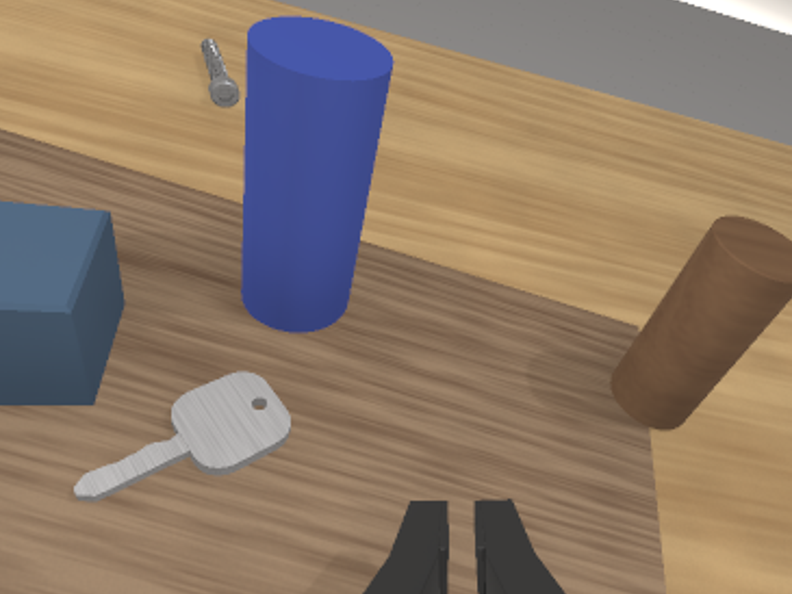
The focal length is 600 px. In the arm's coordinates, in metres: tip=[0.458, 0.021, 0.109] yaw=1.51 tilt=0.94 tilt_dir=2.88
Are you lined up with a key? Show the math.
Key: at (205, 434)
Where the gripper would land if lowered vertically: (435, 567)
Gap right in the image: about -0.060 m
Gap up in the image: about 0.025 m
Image right, in the arm's axes = (cos(yaw), sin(yaw)) = (cos(1.51), sin(1.51)) = (0.061, 0.998)
Image up, in the arm's axes = (-sin(yaw), cos(yaw)) = (-0.998, 0.061)
Move = gap right * image right + gap up * image up = -0.060 * (0.061, 0.998) + 0.025 * (-0.998, 0.061) = (-0.029, -0.058) m
Goal = tip + move = (0.458, 0.021) + (-0.029, -0.058) = (0.429, -0.037) m
Distance to move = sqrt((-0.029)^2 + (-0.058)^2) = 0.065 m
Lined up (within 0.02 m)? 0.065 >= 0.02, so no
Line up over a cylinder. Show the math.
Cylinder: at (307, 165)
Where the gripper would land if lowered vertically: (435, 567)
Gap right in the image: about -0.046 m
Gap up in the image: about 0.066 m
Image right, in the arm's axes = (cos(yaw), sin(yaw)) = (cos(1.51), sin(1.51)) = (0.061, 0.998)
Image up, in the arm's axes = (-sin(yaw), cos(yaw)) = (-0.998, 0.061)
Move = gap right * image right + gap up * image up = -0.046 * (0.061, 0.998) + 0.066 * (-0.998, 0.061) = (-0.069, -0.042) m
Goal = tip + move = (0.458, 0.021) + (-0.069, -0.042) = (0.389, -0.021) m
Distance to move = sqrt((-0.069)^2 + (-0.042)^2) = 0.081 m
Already lined up (within 0.02 m)? 0.081 >= 0.02, so no
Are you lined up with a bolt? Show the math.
Bolt: at (220, 83)
Where the gripper would land if lowered vertically: (435, 567)
Gap right in the image: about -0.100 m
Gap up in the image: about 0.192 m
Image right, in the arm's axes = (cos(yaw), sin(yaw)) = (cos(1.51), sin(1.51)) = (0.061, 0.998)
Image up, in the arm's axes = (-sin(yaw), cos(yaw)) = (-0.998, 0.061)
Move = gap right * image right + gap up * image up = -0.100 * (0.061, 0.998) + 0.192 * (-0.998, 0.061) = (-0.198, -0.088) m
Goal = tip + move = (0.458, 0.021) + (-0.198, -0.088) = (0.260, -0.067) m
Distance to move = sqrt((-0.198)^2 + (-0.088)^2) = 0.217 m
Lined up (within 0.02 m)? 0.217 >= 0.02, so no
